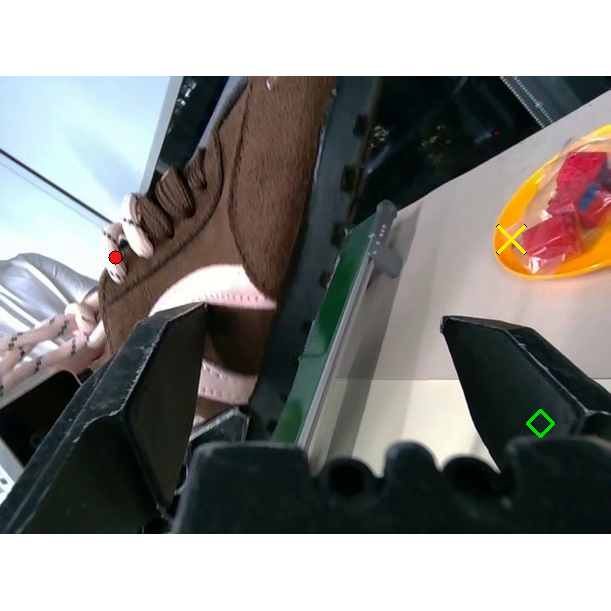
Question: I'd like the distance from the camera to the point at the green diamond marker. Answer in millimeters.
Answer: 66

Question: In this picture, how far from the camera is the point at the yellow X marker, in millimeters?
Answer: 415

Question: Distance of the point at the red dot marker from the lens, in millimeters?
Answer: 132

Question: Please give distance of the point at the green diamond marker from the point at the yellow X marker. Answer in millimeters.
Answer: 408

